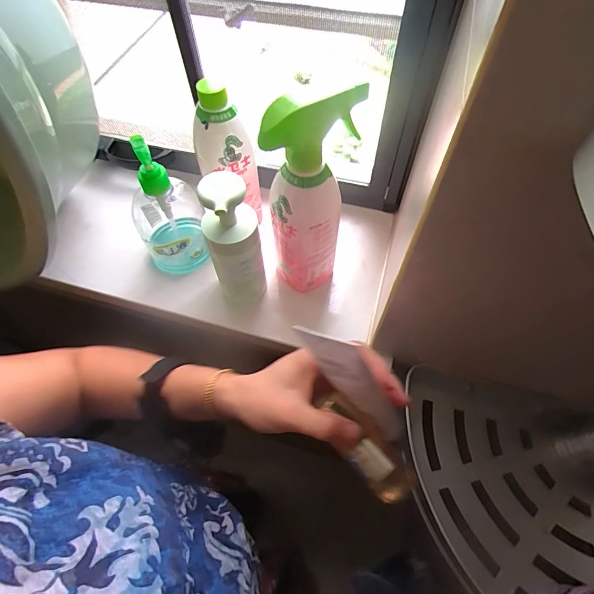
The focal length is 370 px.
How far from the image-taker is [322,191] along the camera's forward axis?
359 mm

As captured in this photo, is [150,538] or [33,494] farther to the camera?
[150,538]

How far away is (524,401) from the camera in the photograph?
0.447m

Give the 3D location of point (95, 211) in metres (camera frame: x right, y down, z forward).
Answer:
(-0.291, -0.123, 0.531)

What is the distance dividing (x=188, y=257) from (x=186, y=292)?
0.149 feet

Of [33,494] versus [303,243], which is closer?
[33,494]

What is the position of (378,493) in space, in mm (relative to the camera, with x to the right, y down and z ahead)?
(65, 156, 292)

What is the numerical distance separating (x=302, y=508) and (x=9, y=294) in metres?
1.019

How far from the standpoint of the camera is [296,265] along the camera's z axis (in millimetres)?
413

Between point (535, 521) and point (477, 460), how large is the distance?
73 mm

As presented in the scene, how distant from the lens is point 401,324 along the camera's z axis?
36.4cm

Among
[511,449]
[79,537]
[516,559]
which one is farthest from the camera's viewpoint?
[511,449]

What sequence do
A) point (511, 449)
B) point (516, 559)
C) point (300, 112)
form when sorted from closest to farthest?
point (300, 112) < point (516, 559) < point (511, 449)

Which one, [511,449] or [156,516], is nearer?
[156,516]

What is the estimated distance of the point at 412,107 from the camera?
400 mm

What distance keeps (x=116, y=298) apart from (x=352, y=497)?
1042 mm

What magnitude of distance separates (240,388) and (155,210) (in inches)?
11.40

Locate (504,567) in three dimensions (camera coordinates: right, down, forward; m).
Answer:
(0.202, 0.265, 0.359)

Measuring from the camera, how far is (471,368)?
385 mm

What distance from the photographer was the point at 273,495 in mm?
1216

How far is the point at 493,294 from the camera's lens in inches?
11.84

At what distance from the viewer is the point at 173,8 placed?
1.811 feet

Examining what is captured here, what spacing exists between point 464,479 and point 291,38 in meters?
0.935
